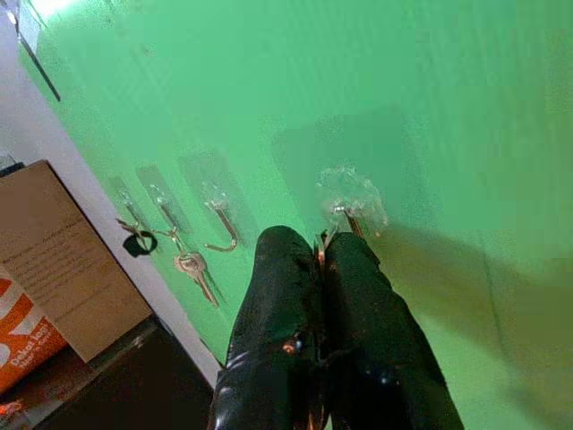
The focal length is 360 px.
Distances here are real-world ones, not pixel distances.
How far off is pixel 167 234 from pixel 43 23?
16.9cm

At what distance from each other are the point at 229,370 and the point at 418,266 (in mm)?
60

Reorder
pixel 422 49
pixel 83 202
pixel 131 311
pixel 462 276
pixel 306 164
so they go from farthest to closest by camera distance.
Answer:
pixel 131 311 > pixel 83 202 > pixel 306 164 > pixel 462 276 > pixel 422 49

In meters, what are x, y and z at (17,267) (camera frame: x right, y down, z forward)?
(-0.505, 0.105, 0.680)

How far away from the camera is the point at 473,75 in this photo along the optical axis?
0.207 feet

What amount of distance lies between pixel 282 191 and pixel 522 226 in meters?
0.076

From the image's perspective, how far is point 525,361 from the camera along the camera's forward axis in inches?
3.44

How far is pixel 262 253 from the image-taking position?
0.284ft

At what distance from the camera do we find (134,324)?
2.569 ft

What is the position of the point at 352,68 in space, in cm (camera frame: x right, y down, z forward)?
(1.6, -3.2, 8.1)

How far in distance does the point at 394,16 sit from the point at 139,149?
0.672ft

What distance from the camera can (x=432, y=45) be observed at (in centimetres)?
6.5

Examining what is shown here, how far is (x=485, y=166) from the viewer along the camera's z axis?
7.0 centimetres

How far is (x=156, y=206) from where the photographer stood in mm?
283

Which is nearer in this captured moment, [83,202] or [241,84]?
[241,84]

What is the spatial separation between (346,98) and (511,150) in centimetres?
3.8

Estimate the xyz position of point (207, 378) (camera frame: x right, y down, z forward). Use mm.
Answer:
(-168, 368, 791)

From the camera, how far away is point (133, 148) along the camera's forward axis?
24.4cm

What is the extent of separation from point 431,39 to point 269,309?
58 mm

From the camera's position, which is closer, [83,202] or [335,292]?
[335,292]

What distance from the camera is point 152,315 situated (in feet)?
2.616

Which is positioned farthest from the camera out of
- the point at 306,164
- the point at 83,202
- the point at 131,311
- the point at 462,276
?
the point at 131,311
